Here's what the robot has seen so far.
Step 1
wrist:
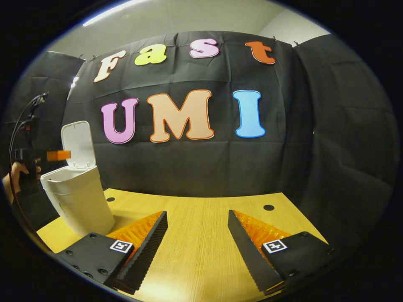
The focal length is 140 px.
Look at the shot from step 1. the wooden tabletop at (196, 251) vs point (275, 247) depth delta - 9.6 in
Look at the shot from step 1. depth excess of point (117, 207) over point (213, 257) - 10.3 in
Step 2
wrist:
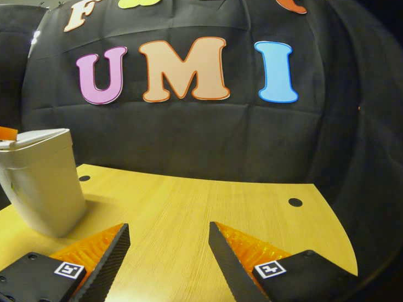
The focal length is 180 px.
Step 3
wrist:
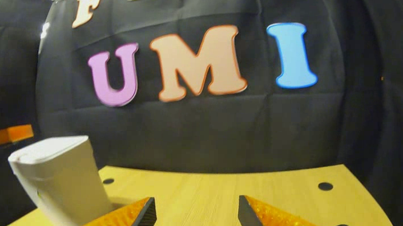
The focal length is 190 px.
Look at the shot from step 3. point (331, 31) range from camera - 21.2 in
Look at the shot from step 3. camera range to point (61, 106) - 34.0 in
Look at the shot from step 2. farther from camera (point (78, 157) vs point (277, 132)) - Point (78, 157)
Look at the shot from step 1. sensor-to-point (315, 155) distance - 25.0 in
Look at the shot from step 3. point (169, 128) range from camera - 29.1 in
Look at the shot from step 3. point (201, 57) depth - 26.2 in
